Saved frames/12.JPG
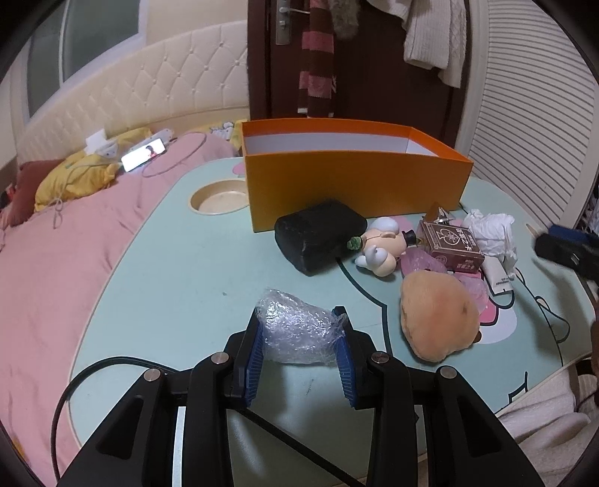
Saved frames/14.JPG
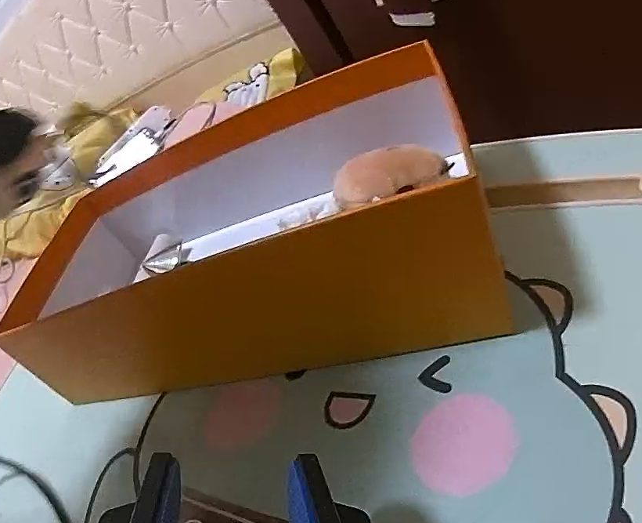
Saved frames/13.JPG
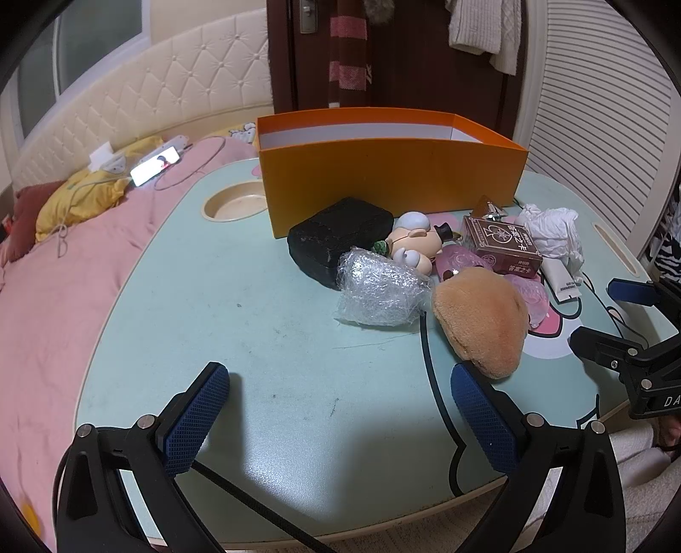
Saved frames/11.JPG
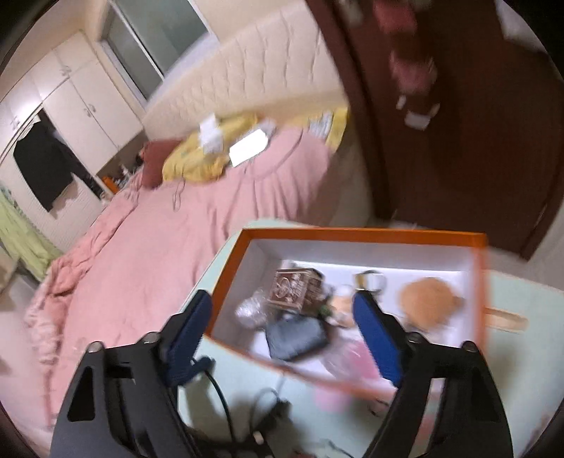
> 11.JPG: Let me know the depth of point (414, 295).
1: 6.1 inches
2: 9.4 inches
1
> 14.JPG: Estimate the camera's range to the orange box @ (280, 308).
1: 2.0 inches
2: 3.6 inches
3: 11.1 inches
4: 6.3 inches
4
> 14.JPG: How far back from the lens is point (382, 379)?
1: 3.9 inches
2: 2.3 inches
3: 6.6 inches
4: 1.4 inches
3
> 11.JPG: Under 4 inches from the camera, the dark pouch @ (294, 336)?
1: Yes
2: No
2
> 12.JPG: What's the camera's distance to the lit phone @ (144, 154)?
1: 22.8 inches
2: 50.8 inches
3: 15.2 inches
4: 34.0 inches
1
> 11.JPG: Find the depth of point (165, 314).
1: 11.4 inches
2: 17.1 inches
2
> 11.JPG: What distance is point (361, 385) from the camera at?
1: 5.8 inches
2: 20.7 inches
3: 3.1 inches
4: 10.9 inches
1
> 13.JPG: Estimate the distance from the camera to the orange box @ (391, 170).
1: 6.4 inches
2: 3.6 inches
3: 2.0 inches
1
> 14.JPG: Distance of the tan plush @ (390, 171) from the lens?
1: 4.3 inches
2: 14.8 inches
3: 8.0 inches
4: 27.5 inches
3
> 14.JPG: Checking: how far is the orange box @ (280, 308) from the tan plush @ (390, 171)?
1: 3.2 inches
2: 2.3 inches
1
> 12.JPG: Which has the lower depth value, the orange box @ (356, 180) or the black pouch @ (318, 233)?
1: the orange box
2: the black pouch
2
